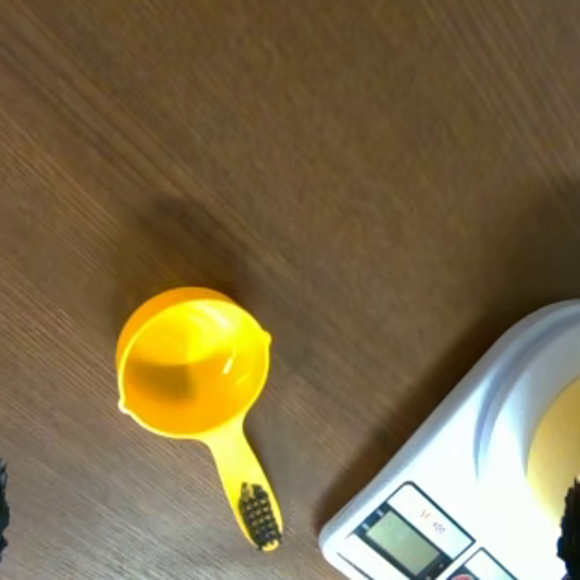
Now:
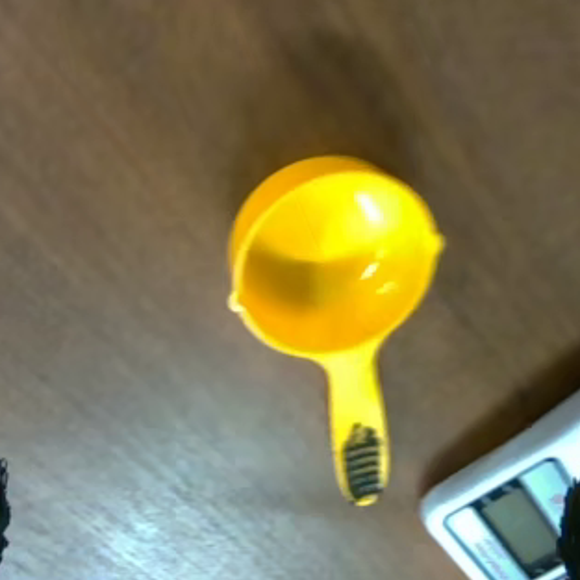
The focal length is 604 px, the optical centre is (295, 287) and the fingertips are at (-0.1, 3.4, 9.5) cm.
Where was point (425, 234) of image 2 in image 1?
[260, 332]
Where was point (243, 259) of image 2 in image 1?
[122, 373]
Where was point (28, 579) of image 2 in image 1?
out of view
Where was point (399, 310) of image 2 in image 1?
[252, 391]
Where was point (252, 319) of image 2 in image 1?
[139, 417]
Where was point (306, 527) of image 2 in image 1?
[226, 577]
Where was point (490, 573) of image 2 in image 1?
out of view
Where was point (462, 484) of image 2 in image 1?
[345, 516]
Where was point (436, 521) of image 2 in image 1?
[331, 552]
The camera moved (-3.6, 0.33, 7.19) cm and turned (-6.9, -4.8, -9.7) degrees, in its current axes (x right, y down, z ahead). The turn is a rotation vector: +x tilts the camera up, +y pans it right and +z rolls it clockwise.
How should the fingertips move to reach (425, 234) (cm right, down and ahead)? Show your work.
In image 1: (260, 332)
Lens distortion: small
With the camera's turn undone = (260, 332) rotated by (6.9, 4.8, 9.7) degrees = (310, 257)
Disparity in x = 310 - 425 = -115 px
Pixels from centre = 310 - 295 = 15 px
Depth = (focal length × move right - pixels from centre × move ahead) / disparity = (604 × (-3.6) - 15 × 7.19) / (-115) = (-2174.4 - 107.85) / (-115) = -2282.25 / (-115) = 19.8 cm
Right of the camera = (x - centre x) × depth / focal length = (425 - 295) × 19.8 / 604 = 4.3 cm
Down from the camera = (y - centre y) × depth / focal length = (234 - 287) × 19.8 / 604 = -1.7 cm
From the fingertips = (right, down, depth) - fingertips = (4.3, -1.7, 19.8) - (-0.1, 3.4, 9.5) = (4.4, -5.1, 10.3) cm
If I closed now, would that point be between the fingertips? no
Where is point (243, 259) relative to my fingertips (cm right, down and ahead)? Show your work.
In image 1: (122, 373)
Lens distortion: small
With the camera's turn undone = (122, 373) rotated by (6.9, 4.8, 9.7) degrees = (171, 274)
Disparity in x = 171 - 243 = -72 px
Pixels from centre = 171 - 295 = -124 px
Depth = (focal length × move right - pixels from centre × move ahead) / disparity = (604 × (-3.6) - (-124) × 7.19) / (-72) = (-2174.4 - (-891.56)) / (-72) = -1282.84 / (-72) = 17.8 cm
Right of the camera = (x - centre x) × depth / focal length = (243 - 295) × 17.8 / 604 = -1.5 cm
Down from the camera = (y - centre y) × depth / focal length = (259 - 287) × 17.8 / 604 = -0.8 cm
From the fingertips = (right, down, depth) - fingertips = (-1.5, -0.8, 17.8) - (-0.1, 3.4, 9.5) = (-1.4, -4.2, 8.3) cm
If I closed now, would that point be between the fingertips? no
